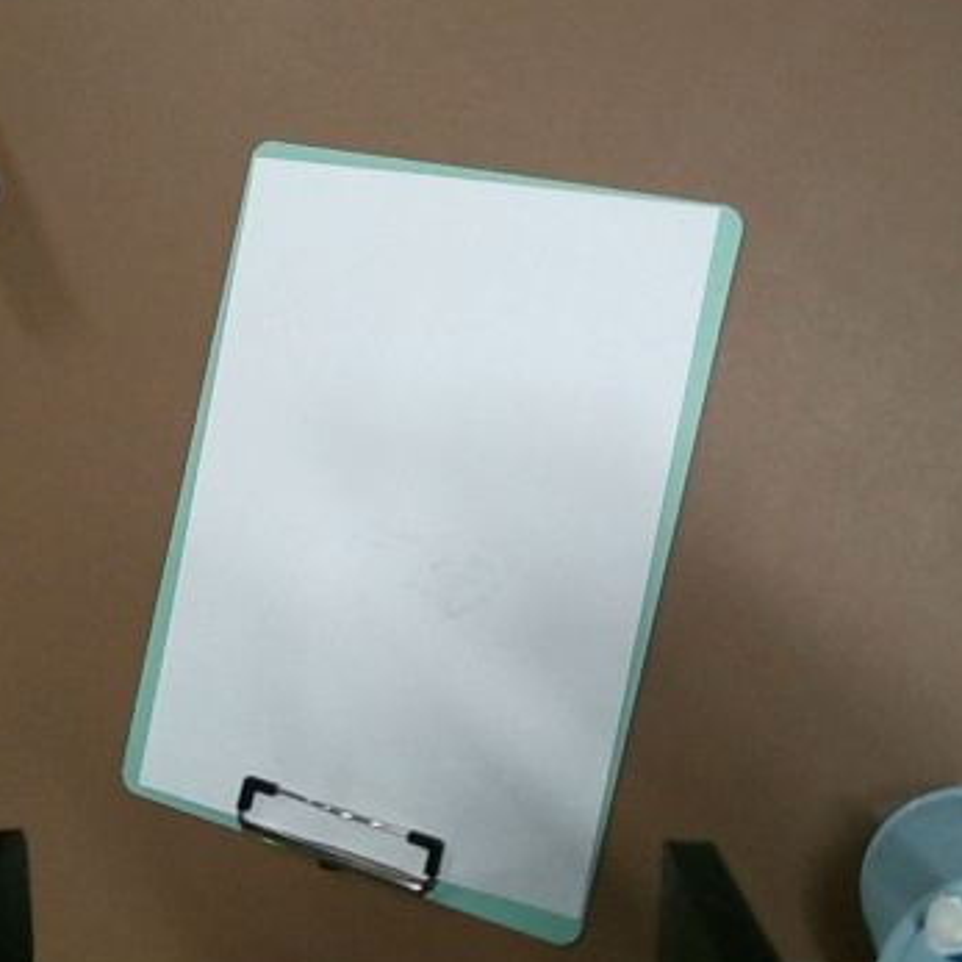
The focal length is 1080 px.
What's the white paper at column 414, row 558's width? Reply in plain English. It measures about 20.9 centimetres.
